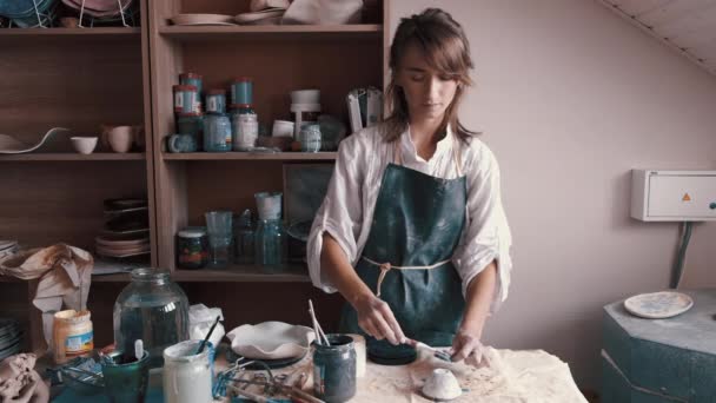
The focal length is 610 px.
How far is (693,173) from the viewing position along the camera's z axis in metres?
2.26

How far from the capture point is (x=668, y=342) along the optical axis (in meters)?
1.78

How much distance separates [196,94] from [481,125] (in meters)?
1.08

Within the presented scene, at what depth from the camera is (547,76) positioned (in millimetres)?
2297

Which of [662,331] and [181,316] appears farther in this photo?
[662,331]

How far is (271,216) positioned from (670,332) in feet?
4.55

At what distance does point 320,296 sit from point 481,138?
893 mm

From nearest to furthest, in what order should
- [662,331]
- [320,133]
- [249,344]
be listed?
[249,344] < [662,331] < [320,133]

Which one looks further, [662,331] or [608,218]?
[608,218]

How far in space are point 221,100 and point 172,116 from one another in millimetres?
191

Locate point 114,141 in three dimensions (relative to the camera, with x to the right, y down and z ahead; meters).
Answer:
(-0.87, -0.21, 2.18)

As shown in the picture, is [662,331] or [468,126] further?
[468,126]

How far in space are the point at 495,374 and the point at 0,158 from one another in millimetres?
1911

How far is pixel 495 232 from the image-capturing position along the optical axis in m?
1.54

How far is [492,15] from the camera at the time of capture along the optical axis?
7.47 feet

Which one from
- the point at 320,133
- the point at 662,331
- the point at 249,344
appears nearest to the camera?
the point at 249,344

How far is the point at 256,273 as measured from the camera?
2189 millimetres

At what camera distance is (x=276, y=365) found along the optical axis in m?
1.28

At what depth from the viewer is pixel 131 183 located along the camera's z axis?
8.05ft

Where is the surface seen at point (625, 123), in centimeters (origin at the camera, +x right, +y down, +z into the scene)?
(102, -30, 231)

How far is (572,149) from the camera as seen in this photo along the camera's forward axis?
92.0 inches

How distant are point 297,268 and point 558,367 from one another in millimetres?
1176

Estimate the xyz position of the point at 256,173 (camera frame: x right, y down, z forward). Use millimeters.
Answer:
(-410, -111, 2443)
